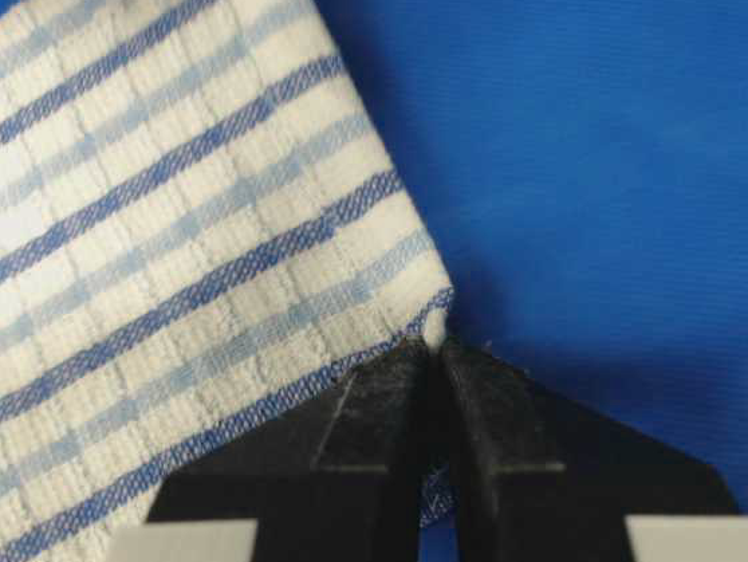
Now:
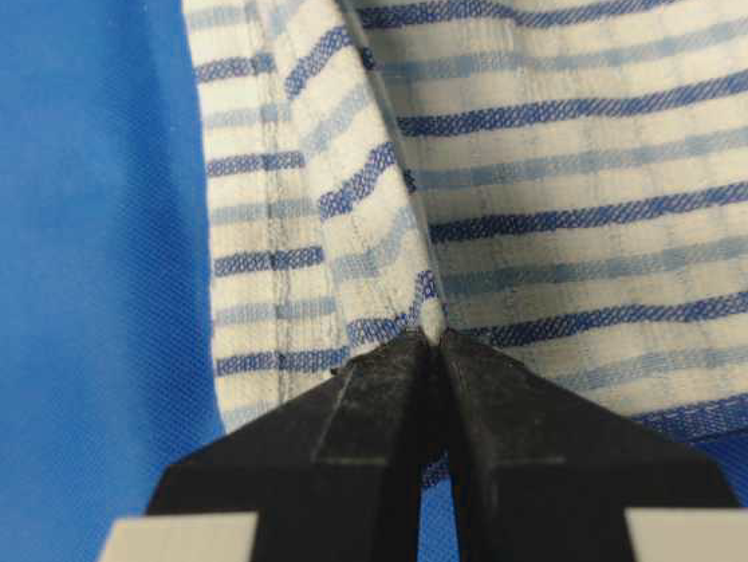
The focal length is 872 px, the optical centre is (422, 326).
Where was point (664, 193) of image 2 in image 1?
out of view
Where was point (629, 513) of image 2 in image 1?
on the gripper
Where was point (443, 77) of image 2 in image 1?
out of view
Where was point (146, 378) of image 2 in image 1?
out of view
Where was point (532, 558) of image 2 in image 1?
on the gripper
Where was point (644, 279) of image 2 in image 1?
out of view
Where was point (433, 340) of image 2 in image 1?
moved
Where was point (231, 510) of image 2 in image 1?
on the gripper
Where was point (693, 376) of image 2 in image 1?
out of view
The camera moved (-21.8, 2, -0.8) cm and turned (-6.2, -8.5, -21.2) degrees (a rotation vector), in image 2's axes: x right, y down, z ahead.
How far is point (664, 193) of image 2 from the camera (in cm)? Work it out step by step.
In image 1: out of view, so can't triangulate
Depth by eye: about 20.6 cm
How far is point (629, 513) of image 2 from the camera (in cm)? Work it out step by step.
In image 1: it moves with the camera, so can't triangulate
Depth by eye: about 8.1 cm
